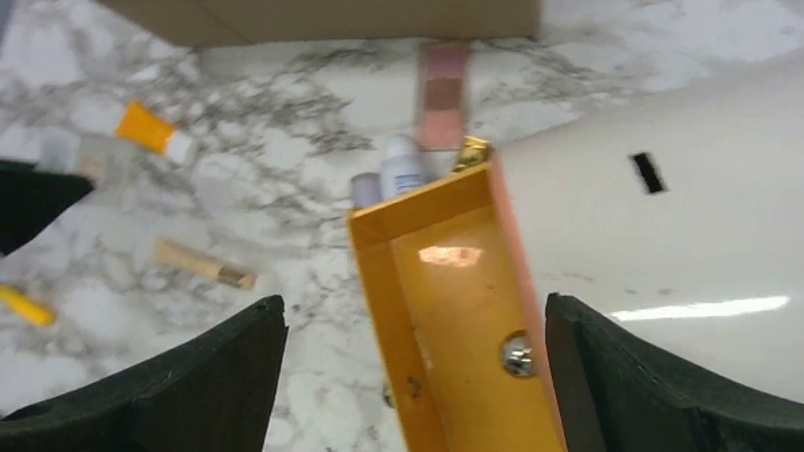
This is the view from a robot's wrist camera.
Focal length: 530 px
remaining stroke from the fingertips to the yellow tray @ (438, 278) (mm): 139
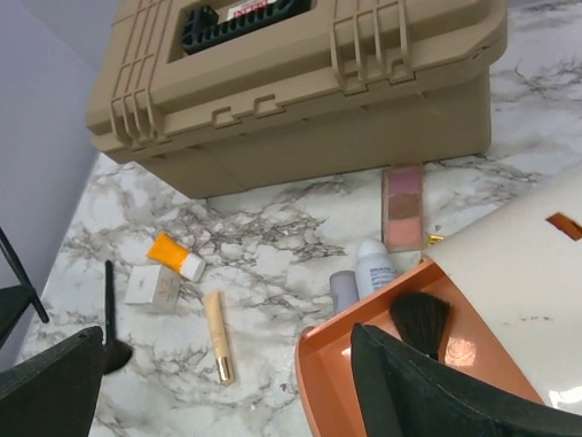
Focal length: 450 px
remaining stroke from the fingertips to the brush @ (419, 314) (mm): 78
